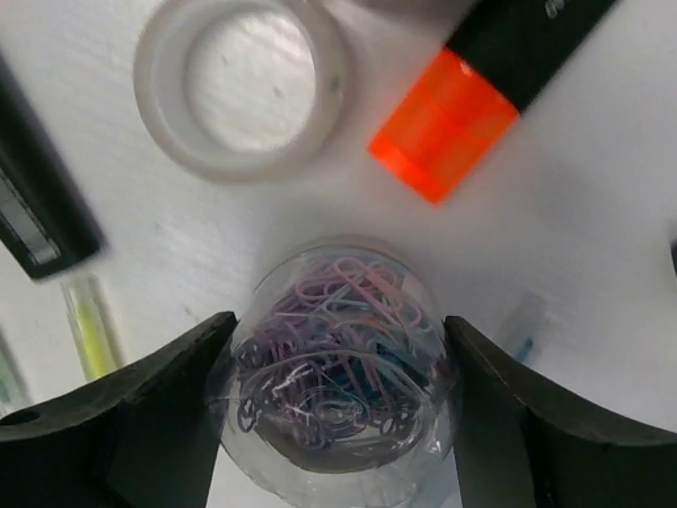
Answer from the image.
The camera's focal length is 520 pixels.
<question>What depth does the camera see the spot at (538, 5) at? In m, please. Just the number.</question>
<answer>0.12</answer>
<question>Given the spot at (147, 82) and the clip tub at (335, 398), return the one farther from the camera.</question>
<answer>spot at (147, 82)</answer>
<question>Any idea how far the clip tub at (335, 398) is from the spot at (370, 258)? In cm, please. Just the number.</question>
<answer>5</answer>
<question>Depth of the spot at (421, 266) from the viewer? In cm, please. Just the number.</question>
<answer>16</answer>
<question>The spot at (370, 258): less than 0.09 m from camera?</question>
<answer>no</answer>
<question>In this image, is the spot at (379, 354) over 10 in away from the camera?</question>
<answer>no</answer>
